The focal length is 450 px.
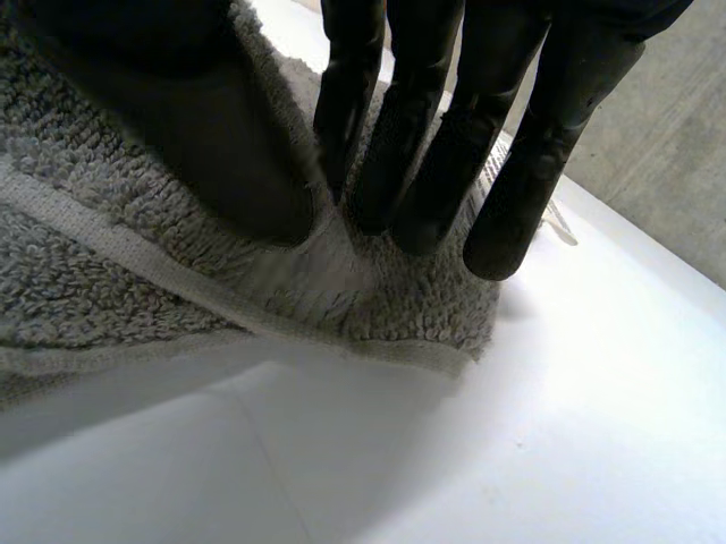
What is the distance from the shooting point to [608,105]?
21.13 inches

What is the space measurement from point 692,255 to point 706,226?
34 millimetres

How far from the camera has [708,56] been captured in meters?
0.466

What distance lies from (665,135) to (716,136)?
0.046 m

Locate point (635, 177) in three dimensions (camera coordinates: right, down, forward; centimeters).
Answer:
(32.5, -10.7, 52.1)

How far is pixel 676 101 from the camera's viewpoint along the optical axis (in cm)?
48.8

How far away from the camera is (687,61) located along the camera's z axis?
0.478 m

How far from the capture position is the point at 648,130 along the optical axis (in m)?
0.510

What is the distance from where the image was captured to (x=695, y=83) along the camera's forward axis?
47.5cm

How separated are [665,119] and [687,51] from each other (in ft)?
0.231

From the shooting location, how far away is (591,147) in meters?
0.554

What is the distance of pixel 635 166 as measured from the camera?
20.48 inches

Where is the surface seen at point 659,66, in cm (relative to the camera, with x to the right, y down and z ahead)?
(33.8, -22.7, 49.8)

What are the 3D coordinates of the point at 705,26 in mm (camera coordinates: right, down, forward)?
(364, -254, 467)

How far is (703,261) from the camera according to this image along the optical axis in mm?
477
